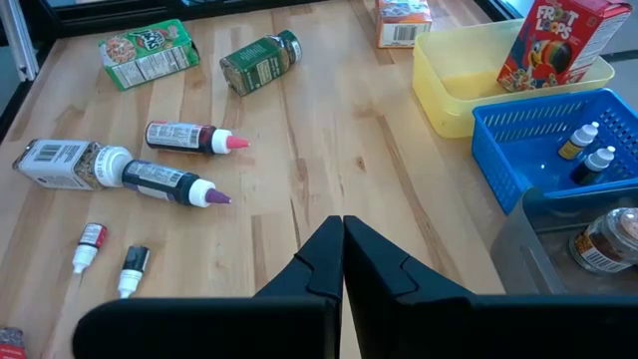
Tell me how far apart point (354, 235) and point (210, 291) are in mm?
251

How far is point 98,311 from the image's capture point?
0.036 meters

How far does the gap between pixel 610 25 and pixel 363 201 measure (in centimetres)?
29.4

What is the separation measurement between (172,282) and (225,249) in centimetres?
5.5

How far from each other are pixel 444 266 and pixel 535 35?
0.281 meters

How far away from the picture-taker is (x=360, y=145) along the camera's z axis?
38.7 centimetres

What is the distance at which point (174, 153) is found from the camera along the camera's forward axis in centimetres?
39.4

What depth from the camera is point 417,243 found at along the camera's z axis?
313mm

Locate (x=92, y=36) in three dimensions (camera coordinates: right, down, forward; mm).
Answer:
(-392, -245, 559)

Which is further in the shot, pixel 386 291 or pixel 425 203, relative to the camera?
pixel 425 203

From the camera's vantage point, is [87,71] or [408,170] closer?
[408,170]

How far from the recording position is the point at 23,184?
0.378 m

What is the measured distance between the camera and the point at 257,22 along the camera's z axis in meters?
0.553

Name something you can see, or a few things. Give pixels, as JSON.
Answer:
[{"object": "yellow tray", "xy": [469, 95]}]

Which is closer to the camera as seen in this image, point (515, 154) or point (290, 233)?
point (290, 233)

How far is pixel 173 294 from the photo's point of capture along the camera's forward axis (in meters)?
0.298

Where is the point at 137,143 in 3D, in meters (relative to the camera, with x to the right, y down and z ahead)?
(-0.228, -0.044, 0.408)

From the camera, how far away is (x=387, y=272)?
0.068 meters
